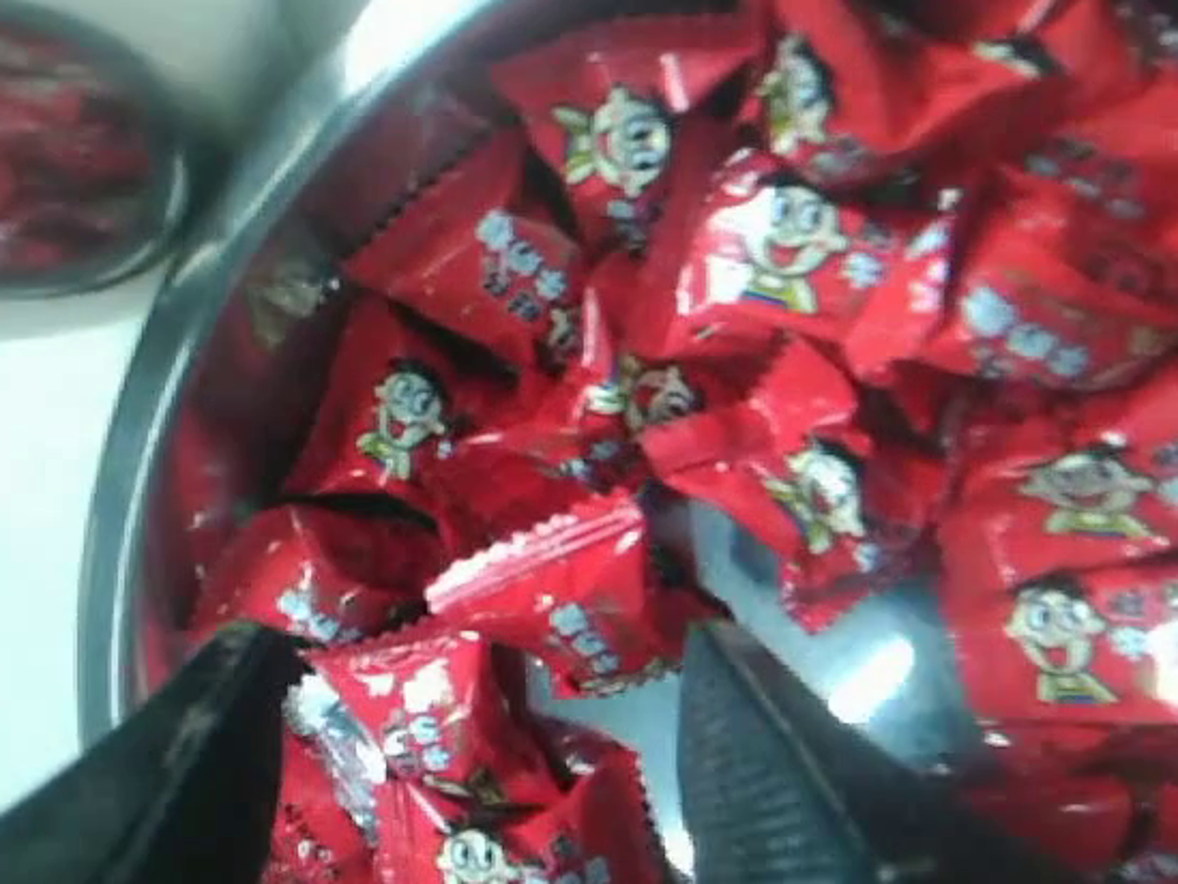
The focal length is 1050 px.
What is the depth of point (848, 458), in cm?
12.0
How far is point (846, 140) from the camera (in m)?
0.107
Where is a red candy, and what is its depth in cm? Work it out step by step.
Pixel: (604, 93)
Endpoints: (551, 166), (755, 48)
Span in the image = sqrt((755 - 551)^2 + (166 - 48)^2) = 236 px
Physical span ≈ 2.6 cm
Depth = focal length * physical span / span in the image = 1050 * 2.6 / 236 = 11.6 cm
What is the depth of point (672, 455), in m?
0.125
